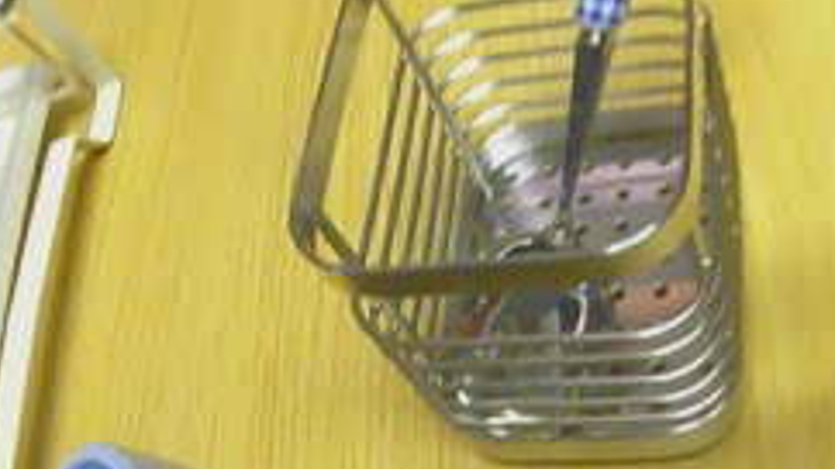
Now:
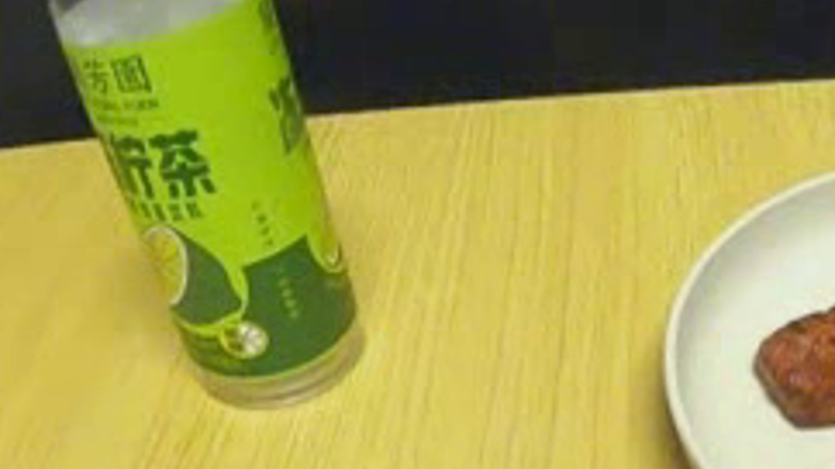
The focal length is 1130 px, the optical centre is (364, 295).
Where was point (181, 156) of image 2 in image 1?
out of view
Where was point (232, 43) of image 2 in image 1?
out of view
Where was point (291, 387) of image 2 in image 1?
out of view
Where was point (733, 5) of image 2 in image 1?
out of view
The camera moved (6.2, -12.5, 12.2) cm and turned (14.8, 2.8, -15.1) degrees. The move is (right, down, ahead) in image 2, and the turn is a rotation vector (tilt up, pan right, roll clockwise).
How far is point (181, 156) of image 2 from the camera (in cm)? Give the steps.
In image 1: out of view, so can't triangulate
Depth by eye ≈ 30.4 cm
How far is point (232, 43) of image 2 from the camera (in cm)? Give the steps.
In image 1: out of view, so can't triangulate
Depth by eye ≈ 29.2 cm
